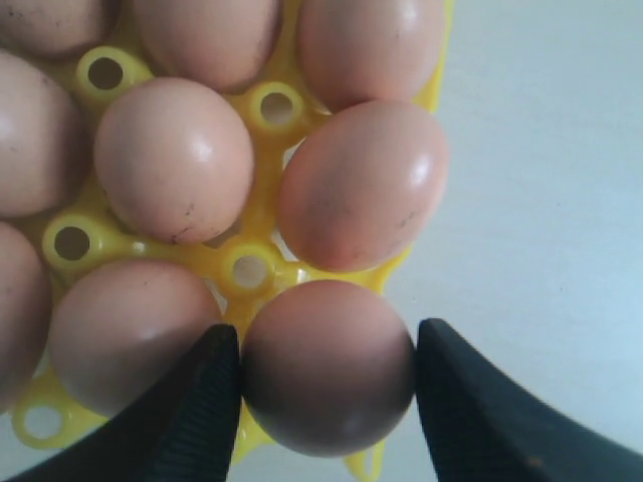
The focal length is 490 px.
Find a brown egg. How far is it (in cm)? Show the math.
Pixel: (365, 181)
Edges: (314, 265), (410, 104)
Apparent size = sqrt((410 - 314)^2 + (265 - 104)^2) = 187 px
True size ≈ 5.0 cm
Depth = focal length * true size / apparent size = 490 * 5.0 / 187 = 13.1 cm
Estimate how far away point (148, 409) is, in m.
0.081
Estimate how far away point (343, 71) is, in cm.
13.2
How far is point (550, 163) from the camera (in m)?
0.202
